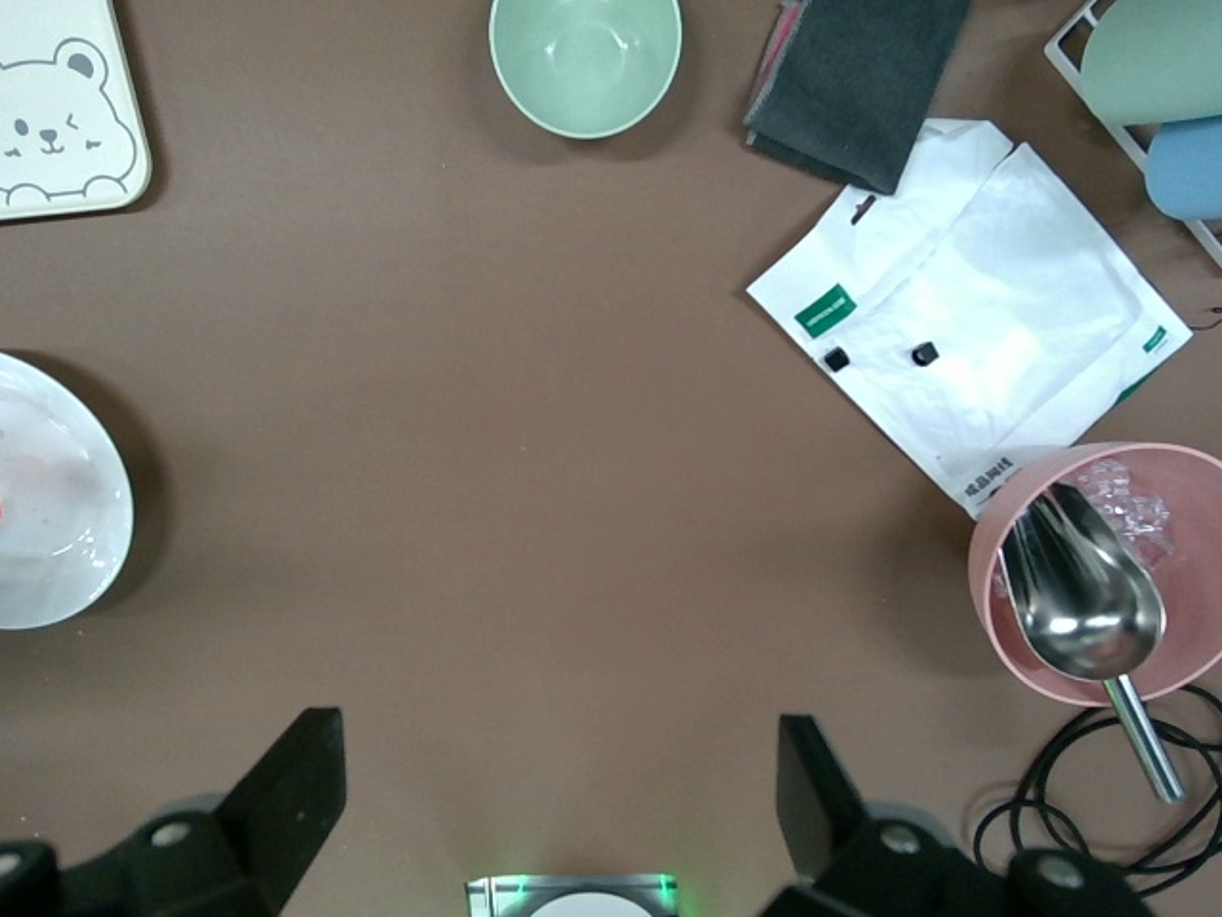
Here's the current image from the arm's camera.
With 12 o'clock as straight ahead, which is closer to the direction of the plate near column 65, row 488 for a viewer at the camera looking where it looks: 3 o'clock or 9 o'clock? 9 o'clock
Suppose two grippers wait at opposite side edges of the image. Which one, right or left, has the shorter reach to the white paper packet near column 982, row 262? Right
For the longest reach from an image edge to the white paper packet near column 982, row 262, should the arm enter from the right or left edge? Left
